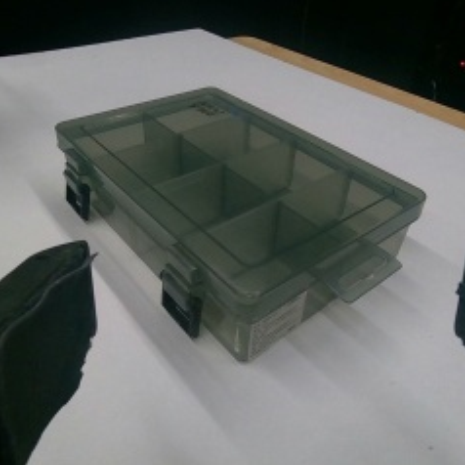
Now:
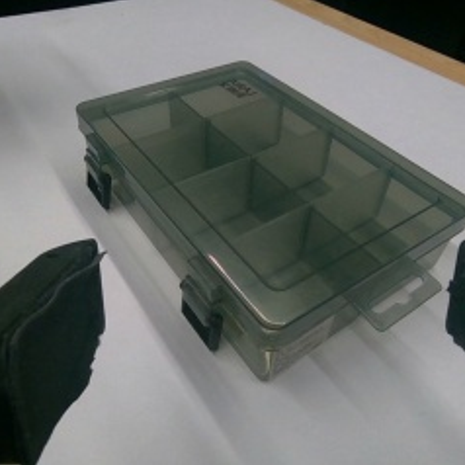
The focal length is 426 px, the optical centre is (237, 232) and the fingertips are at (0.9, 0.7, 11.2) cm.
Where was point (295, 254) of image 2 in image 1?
[267, 239]
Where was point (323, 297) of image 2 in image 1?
[294, 271]
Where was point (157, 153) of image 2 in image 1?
[134, 162]
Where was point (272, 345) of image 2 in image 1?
[249, 317]
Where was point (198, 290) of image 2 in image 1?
[178, 276]
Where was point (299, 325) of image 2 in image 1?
[274, 296]
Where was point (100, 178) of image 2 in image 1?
[79, 189]
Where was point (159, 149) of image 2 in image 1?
[136, 159]
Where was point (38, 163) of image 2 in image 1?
[16, 182]
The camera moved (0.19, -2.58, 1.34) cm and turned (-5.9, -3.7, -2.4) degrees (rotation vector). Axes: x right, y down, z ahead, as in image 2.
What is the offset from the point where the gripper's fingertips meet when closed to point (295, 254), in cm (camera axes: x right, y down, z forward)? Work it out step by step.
In image 1: (267, 239)
Lens distortion: small
Without the rotation = (267, 239) rotated by (5.9, 3.7, 2.4) degrees = (296, 197)
Disparity in y = 197 - 254 = -57 px
Pixels from centre = 197 - 232 = -35 px
Depth = (focal length × move down - pixels from centre × move ahead) / disparity = (426 × (-2.58) - (-35) × 1.34) / (-57) = (-1099.08 - (-46.9)) / (-57) = -1052.18 / (-57) = 18.5 cm
Right of the camera = (x - centre x) × depth / focal length = (295 - 237) × 18.5 / 426 = 2.5 cm
Down from the camera = (y - centre y) × depth / focal length = (254 - 232) × 18.5 / 426 = 1.0 cm
Offset = (right, down, depth) - fingertips = (2.5, 1.0, 18.5) - (0.9, 0.7, 11.2) = (1.6, 0.3, 7.3) cm
Between the fingers? no
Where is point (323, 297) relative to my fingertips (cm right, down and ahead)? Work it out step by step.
In image 1: (294, 271)
Lens distortion: small
Without the rotation = (294, 271) rotated by (5.9, 3.7, 2.4) degrees = (321, 230)
Disparity in y = 230 - 297 = -67 px
Pixels from centre = 230 - 232 = -2 px
Depth = (focal length × move down - pixels from centre × move ahead) / disparity = (426 × (-2.58) - (-2) × 1.34) / (-67) = (-1099.08 - (-2.68)) / (-67) = -1096.4 / (-67) = 16.4 cm
Right of the camera = (x - centre x) × depth / focal length = (323 - 237) × 16.4 / 426 = 3.3 cm
Down from the camera = (y - centre y) × depth / focal length = (297 - 232) × 16.4 / 426 = 2.5 cm
Offset = (right, down, depth) - fingertips = (3.3, 2.5, 16.4) - (0.9, 0.7, 11.2) = (2.4, 1.8, 5.2) cm
Between the fingers? no
